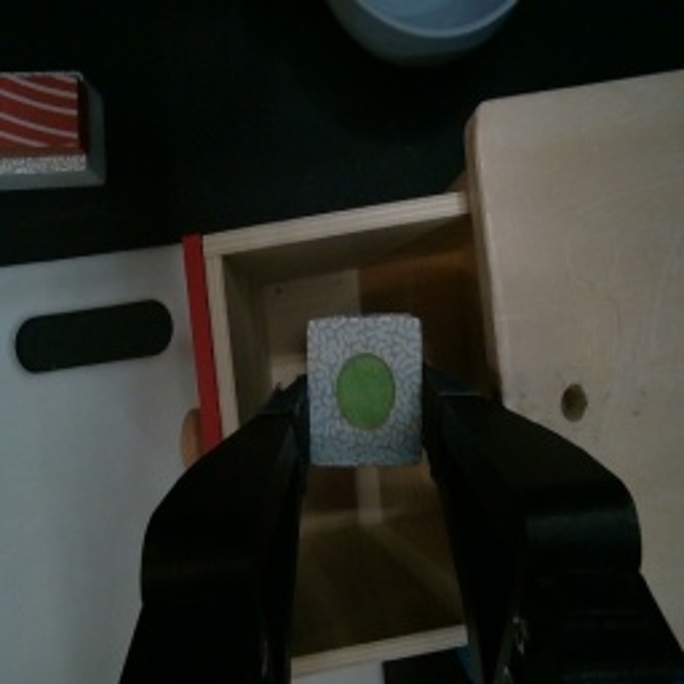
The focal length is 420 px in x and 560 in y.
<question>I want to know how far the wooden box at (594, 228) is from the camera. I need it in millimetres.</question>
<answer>144 mm</answer>
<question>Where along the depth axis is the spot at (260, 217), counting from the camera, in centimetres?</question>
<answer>24.2 cm</answer>
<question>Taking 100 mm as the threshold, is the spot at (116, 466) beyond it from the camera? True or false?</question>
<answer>True</answer>
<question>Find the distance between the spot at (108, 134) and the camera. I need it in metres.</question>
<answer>0.235 m</answer>
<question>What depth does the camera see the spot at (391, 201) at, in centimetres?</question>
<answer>24.9 cm</answer>
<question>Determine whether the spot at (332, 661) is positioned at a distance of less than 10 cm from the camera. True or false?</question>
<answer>False</answer>
